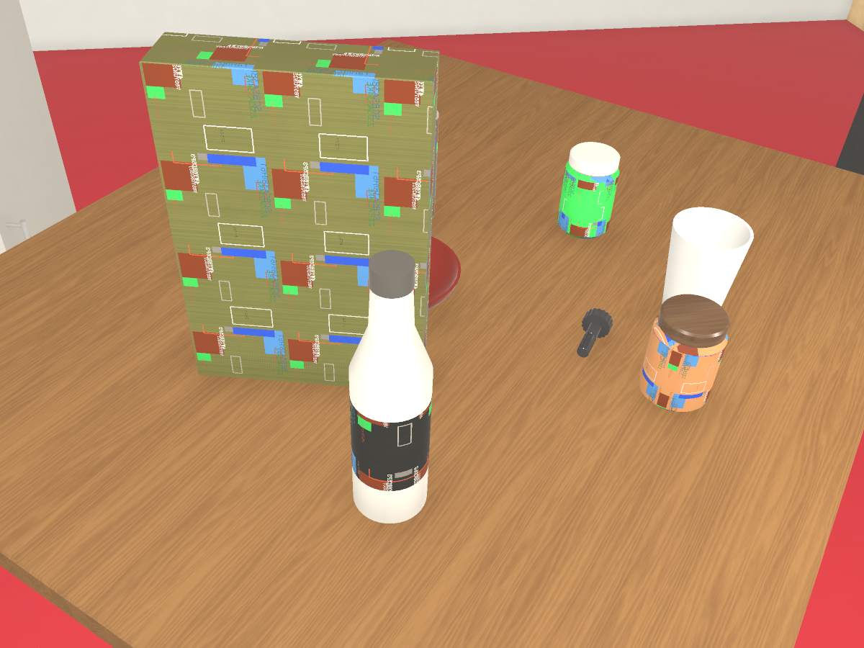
[INFO] nearest to cam (the box at (290, 192)|the spot at (606, 152)): The box at (290, 192)
[INFO] nearest to cam (the jar at (588, 189)|the cup at (703, 262)): The cup
[INFO] nearest to cam (the spot at (684, 625)|the spot at (248, 338)): The spot at (684, 625)
[INFO] nearest to cam (the spot at (638, 549)|the spot at (844, 354)): The spot at (638, 549)
[INFO] lens-to-spot at (271, 48) distance: 62.6 cm
[INFO] the spot at (254, 276) depth value: 71.5 cm
